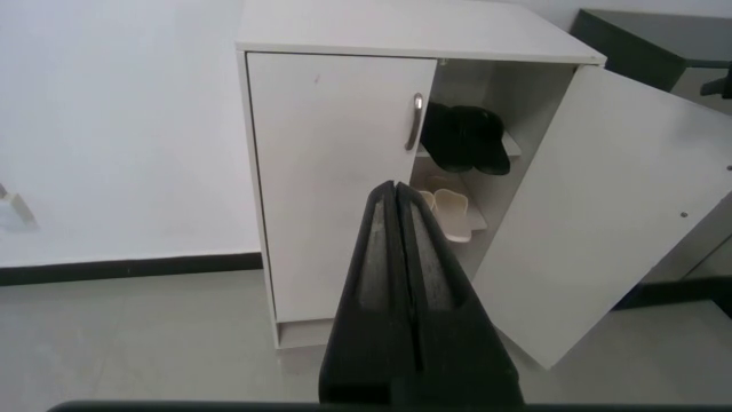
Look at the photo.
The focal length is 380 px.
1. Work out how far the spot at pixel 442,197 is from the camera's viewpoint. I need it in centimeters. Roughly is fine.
101 centimeters
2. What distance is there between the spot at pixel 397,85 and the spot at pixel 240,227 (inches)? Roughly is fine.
30 inches
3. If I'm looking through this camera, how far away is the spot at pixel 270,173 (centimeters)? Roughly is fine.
62 centimeters
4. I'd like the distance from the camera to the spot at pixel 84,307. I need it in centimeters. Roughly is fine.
111 centimeters
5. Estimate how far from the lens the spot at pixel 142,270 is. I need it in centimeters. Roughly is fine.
118 centimeters
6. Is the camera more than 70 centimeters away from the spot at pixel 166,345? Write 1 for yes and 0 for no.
1
